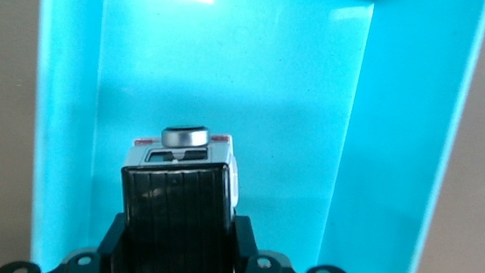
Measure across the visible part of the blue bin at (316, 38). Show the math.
True span ≈ 24.1 cm
Edges: (38, 72), (457, 124)
Apparent span = √((457 − 38)² + (124 − 72)²) = 422 px
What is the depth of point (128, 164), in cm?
13.8
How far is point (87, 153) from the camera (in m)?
0.262
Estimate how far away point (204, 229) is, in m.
0.136
